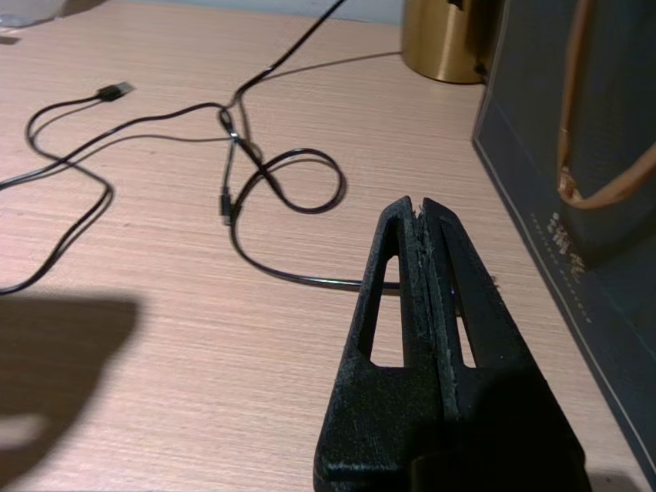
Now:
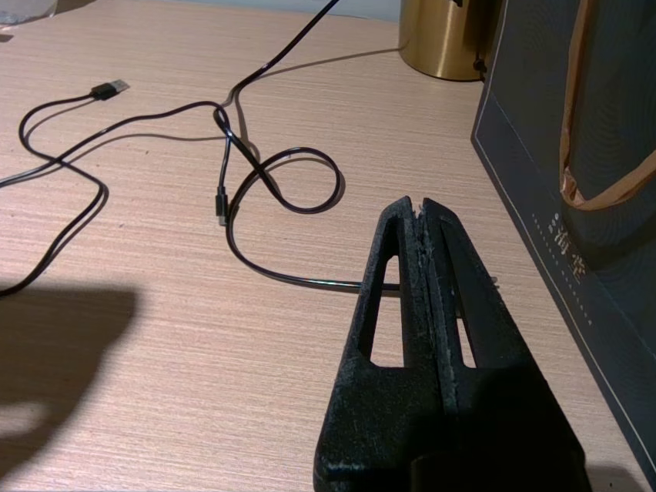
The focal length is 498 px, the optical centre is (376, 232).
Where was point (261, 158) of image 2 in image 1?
[264, 159]
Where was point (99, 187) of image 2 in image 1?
[105, 187]
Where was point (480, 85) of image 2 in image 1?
[480, 88]
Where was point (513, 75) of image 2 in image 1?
[513, 77]
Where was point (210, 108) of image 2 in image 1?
[214, 110]
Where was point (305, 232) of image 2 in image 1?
[308, 232]
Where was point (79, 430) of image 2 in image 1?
[87, 425]
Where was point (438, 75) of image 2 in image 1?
[439, 77]
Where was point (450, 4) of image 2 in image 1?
[451, 8]
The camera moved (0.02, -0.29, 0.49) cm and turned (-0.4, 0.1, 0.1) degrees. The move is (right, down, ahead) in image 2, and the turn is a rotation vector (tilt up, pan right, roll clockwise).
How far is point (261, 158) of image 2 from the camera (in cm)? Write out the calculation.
Same point in image 1: (264, 159)
Lens distortion: small
With the camera's turn undone = (264, 159) rotated by (0.4, -0.1, -0.1) degrees = (263, 156)
Shift in x = 263 - 261 = 2 px, too small to triangulate
Estimated depth ≈ 42.3 cm
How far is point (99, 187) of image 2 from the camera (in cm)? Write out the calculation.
Same point in image 1: (105, 187)
Lens distortion: small
With the camera's turn undone = (105, 187) rotated by (0.4, -0.1, -0.1) degrees = (104, 184)
Shift in x = 104 - 99 = 5 px, too small to triangulate
Estimated depth ≈ 38.3 cm
